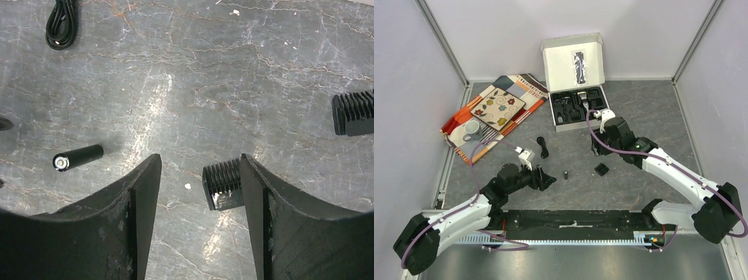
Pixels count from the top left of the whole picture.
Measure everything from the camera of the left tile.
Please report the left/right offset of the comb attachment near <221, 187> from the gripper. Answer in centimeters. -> Around 2.2 centimetres to the right.
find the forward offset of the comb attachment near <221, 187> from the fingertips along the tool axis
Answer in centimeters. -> The comb attachment near <221, 187>: 4.7 centimetres.
